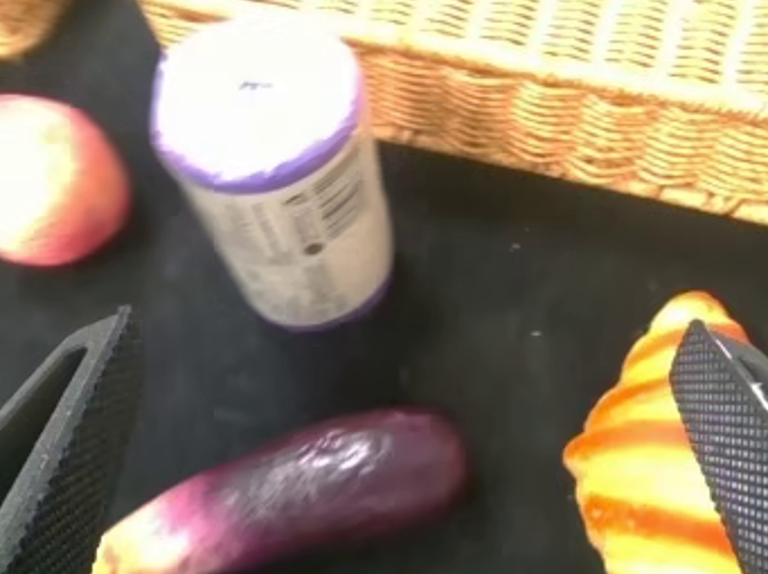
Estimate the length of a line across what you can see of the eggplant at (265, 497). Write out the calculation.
Physical size ≈ 3.8 cm
Edge pixels: (253, 453), (282, 557)
Size in the image = √((282 - 253)² + (557 - 453)²) = 108 px
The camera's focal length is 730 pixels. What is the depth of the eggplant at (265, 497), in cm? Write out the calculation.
Distance from the camera = focal length × physical size / size in the image = 730 × 3.8 / 108 = 25.7 cm
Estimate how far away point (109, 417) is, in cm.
11.0
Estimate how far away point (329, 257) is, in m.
0.257
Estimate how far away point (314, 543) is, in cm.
25.5
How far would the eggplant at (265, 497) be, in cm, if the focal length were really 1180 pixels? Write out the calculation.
Distance from the camera = focal length × physical size / size in the image = 1180 × 3.8 / 108 = 41.5 cm
